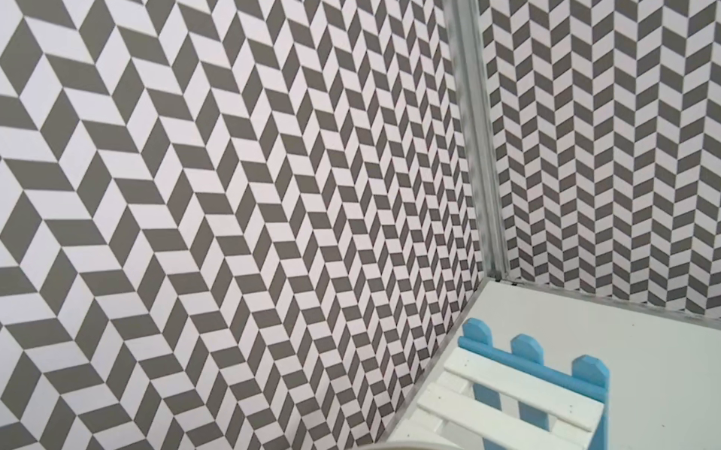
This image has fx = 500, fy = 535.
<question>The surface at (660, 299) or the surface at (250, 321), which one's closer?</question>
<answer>the surface at (250, 321)</answer>
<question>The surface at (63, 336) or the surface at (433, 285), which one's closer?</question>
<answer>the surface at (63, 336)</answer>
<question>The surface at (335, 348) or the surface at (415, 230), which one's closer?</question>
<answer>the surface at (335, 348)</answer>
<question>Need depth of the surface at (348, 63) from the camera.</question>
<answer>50.2 cm</answer>
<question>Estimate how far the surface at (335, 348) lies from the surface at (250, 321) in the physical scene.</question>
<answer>13.3 cm</answer>
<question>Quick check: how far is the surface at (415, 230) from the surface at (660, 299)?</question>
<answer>39.6 cm</answer>
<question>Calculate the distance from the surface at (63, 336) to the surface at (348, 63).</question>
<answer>33.3 cm</answer>
